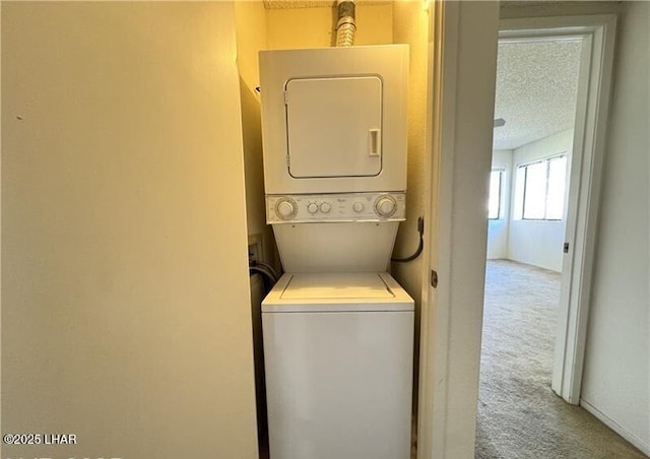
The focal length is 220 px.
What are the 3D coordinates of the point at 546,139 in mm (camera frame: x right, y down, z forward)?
(5100, -2066, 5152)

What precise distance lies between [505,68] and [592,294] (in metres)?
2.57

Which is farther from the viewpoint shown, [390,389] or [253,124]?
[253,124]

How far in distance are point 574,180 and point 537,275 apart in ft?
15.4

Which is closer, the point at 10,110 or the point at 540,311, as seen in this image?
the point at 10,110

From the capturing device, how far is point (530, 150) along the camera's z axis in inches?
222

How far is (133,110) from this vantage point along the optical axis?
70cm

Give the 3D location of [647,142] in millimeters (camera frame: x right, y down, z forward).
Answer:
(1788, -482, 1243)

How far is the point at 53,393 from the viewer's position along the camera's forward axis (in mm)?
677

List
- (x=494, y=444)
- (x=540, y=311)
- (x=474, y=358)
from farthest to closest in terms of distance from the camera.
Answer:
1. (x=540, y=311)
2. (x=494, y=444)
3. (x=474, y=358)

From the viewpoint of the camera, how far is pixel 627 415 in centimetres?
136

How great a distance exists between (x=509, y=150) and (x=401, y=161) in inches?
285

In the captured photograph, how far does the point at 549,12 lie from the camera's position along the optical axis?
1417 mm

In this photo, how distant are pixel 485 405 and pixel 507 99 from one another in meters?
3.98

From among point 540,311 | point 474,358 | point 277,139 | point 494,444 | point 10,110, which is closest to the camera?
point 10,110

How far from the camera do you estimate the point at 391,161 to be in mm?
1150

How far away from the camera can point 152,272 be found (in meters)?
0.75

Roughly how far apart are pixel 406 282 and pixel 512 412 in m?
1.26

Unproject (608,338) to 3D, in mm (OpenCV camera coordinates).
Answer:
(1809, 696, 1429)

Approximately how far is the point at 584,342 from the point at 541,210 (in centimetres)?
551

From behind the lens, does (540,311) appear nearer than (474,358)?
No

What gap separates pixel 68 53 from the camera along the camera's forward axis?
0.63 m

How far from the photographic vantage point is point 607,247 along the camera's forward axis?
4.67 ft
